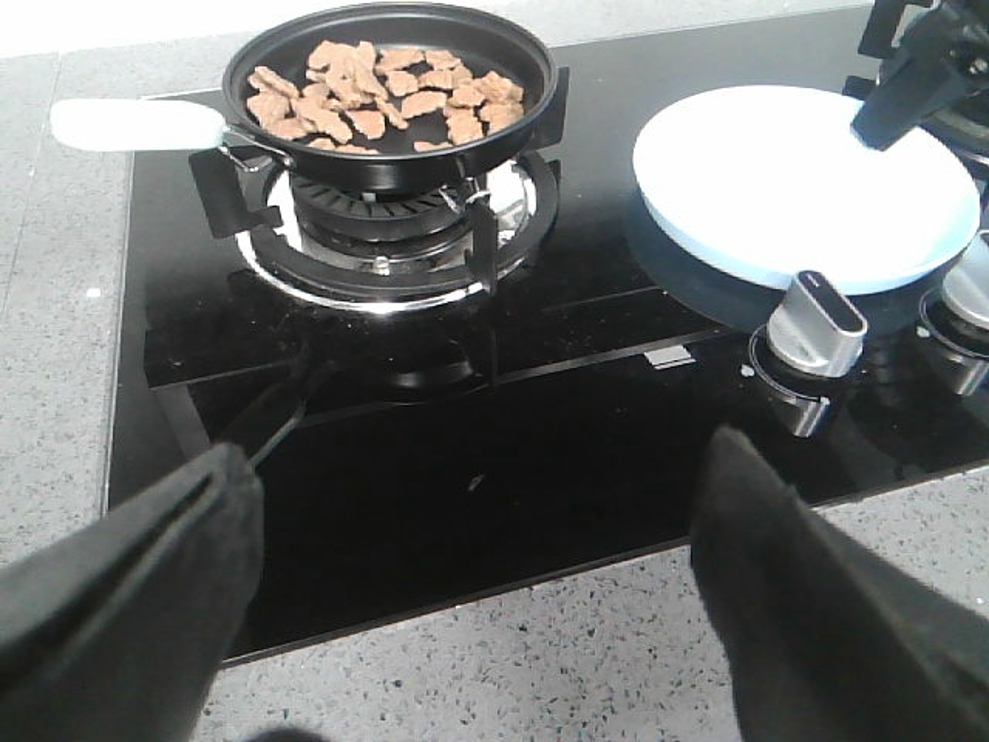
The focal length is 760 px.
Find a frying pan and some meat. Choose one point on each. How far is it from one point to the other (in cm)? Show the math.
Frying pan: at (489, 42), depth ≈ 42.6 cm
Meat: at (424, 101), depth ≈ 39.6 cm
Offset across the image ≈ 5.4 cm
Depth offset = 42.6 − 39.6 = 3.0 cm
Total distance = √(offset across the image² + depth offset²) = √(5.4² + 3.0²) = 6.2 cm
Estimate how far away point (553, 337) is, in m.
0.374
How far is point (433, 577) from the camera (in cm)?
28.7
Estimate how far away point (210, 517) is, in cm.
8.8
